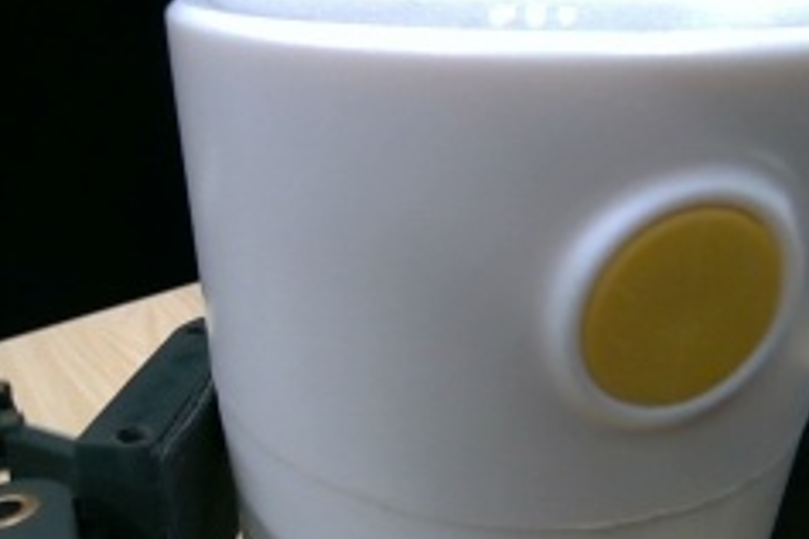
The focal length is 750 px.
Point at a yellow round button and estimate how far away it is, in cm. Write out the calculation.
Pixel: (677, 305)
Endpoints: (599, 387), (763, 223)
Apparent size = sqrt((763 - 599)^2 + (387 - 223)^2) = 232 px
Actual size ≈ 1.6 cm
Distance from the camera = focal length * actual size / apparent size = 750 * 1.6 / 232 = 5.2 cm
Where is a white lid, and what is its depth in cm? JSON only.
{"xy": [513, 271], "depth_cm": 5.0}
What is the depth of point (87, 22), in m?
1.02
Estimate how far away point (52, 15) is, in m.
0.99
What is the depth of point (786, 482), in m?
0.08
